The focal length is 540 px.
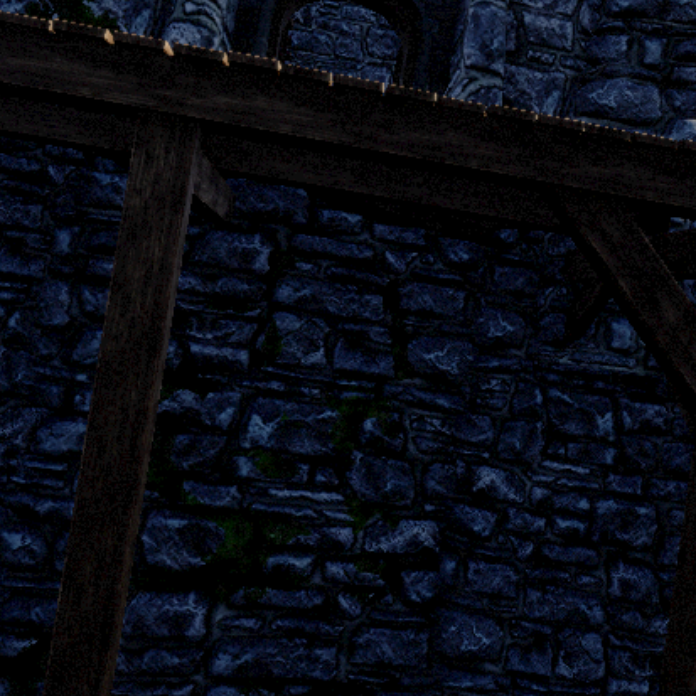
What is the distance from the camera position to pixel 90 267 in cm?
536

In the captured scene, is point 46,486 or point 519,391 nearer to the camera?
point 46,486

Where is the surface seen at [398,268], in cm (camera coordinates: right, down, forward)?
(55, -87, 570)

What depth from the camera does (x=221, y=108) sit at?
10.0ft

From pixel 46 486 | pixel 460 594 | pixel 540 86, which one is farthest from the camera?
pixel 540 86

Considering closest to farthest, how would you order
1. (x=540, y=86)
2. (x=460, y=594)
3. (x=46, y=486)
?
(x=46, y=486) → (x=460, y=594) → (x=540, y=86)

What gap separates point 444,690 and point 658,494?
2888 millimetres

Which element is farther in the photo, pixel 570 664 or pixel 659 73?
pixel 659 73

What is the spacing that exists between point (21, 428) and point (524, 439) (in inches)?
195

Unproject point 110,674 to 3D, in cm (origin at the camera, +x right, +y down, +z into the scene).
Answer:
(-142, 194, 351)

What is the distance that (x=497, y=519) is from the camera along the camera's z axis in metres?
5.67

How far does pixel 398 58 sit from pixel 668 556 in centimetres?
683

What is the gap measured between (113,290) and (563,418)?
461cm

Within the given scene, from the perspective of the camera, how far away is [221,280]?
18.0ft

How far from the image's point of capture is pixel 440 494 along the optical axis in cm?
569

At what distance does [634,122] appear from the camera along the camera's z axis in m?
5.86

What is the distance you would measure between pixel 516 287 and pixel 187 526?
409 cm

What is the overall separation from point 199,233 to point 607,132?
3868 millimetres

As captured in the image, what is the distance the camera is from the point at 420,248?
19.0ft

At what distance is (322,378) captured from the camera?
18.3 feet

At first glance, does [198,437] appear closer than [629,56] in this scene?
Yes

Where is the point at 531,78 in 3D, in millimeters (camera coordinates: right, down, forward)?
(2149, -3161, 5952)

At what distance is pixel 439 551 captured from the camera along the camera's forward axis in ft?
18.6
